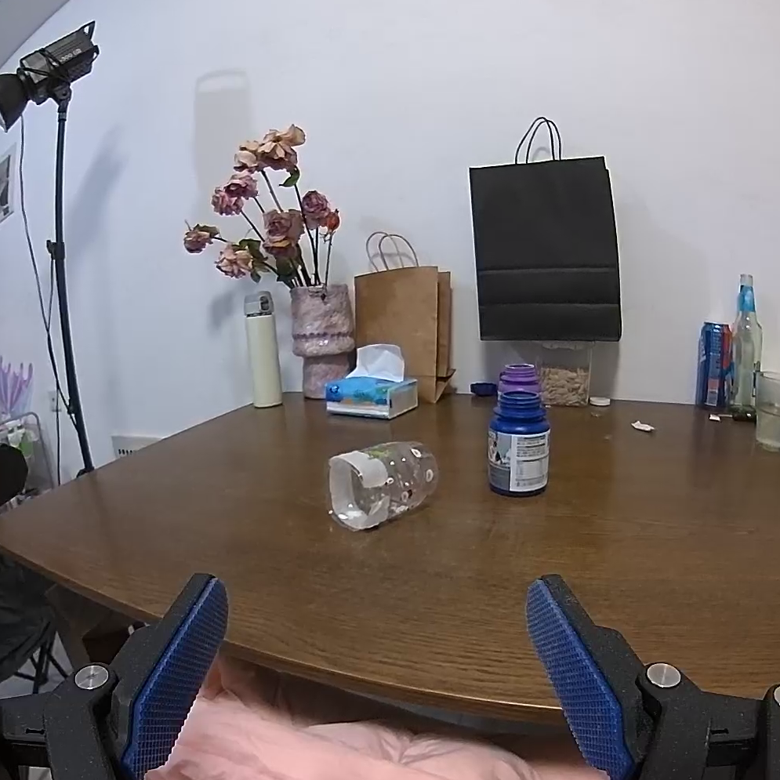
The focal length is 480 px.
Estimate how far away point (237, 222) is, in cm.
107.6
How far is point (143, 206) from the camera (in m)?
1.17
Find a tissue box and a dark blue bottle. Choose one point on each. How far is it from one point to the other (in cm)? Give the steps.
Tissue box: at (355, 395), depth: about 81.7 cm
Dark blue bottle: at (521, 427), depth: about 44.9 cm
Gap in the image plane: about 18.9 cm
Depth gap = 81.7 - 44.9 = 36.8 cm
Total distance = sqrt(gap in the image plane^2 + depth gap^2) = sqrt(18.9^2 + 36.8^2) = 41.4 cm
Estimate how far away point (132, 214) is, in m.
1.19
